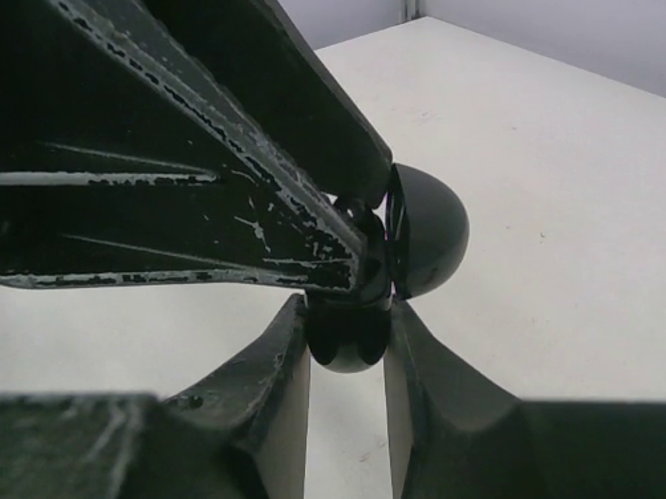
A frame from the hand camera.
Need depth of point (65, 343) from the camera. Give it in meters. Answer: Approx. 0.368 m.
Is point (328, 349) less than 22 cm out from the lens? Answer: Yep.
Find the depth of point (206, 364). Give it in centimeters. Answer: Approx. 34.3 cm.
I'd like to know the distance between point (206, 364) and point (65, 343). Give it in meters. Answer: Approx. 0.108 m.
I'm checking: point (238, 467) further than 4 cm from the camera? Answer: Yep.
